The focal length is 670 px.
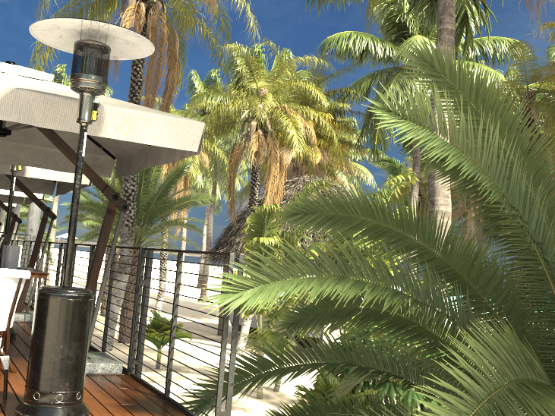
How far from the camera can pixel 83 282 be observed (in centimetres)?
5518

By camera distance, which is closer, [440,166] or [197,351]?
[440,166]

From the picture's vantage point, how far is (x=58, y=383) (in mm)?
3517

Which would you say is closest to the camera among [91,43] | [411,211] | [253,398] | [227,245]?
[91,43]

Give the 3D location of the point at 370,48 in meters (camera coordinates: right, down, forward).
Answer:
(4.05, -7.00, 29.54)

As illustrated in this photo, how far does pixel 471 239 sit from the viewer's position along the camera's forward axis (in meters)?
4.74

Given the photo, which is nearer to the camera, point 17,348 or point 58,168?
point 17,348

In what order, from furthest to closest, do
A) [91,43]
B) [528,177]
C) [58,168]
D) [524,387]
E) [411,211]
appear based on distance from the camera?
[58,168]
[411,211]
[528,177]
[91,43]
[524,387]

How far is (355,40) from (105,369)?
24875mm

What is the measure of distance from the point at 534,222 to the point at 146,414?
2524 mm

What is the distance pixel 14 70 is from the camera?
488 cm

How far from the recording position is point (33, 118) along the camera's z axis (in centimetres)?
409

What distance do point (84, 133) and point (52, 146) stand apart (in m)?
2.83

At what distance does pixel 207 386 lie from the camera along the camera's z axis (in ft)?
14.5

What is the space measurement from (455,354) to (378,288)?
119 cm

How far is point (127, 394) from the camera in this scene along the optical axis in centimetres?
450

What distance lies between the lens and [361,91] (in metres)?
29.1

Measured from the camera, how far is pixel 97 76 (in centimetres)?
372

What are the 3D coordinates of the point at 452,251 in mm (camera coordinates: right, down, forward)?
(1227, 305, 4753)

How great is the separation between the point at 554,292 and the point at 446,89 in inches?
59.9

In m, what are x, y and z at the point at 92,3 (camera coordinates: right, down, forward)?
(-5.48, -6.05, 19.70)

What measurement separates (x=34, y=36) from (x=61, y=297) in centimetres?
151

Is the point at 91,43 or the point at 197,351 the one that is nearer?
the point at 91,43
